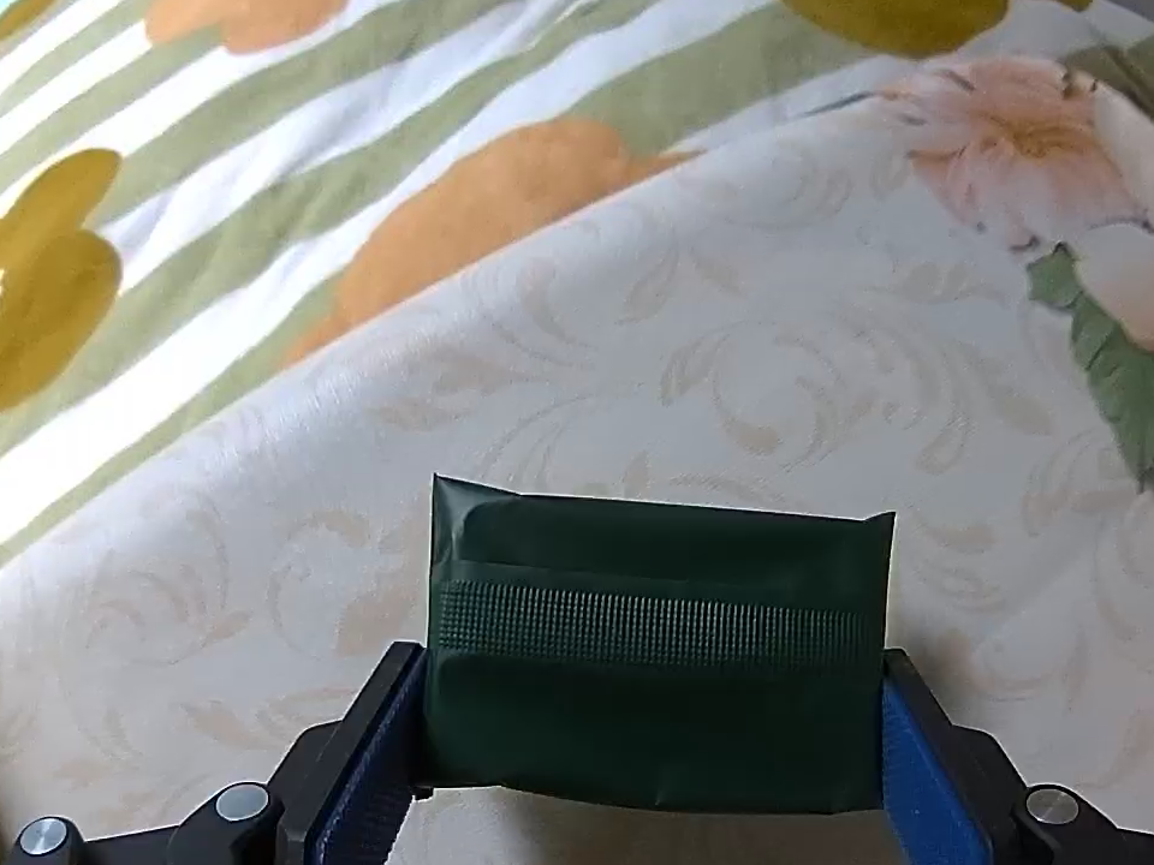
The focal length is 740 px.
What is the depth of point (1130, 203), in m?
0.18
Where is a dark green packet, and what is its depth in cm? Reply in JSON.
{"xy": [653, 657], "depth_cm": 11.1}
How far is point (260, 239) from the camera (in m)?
0.40
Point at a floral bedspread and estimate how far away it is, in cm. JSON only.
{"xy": [533, 336], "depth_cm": 16.2}
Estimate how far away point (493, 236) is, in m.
0.33
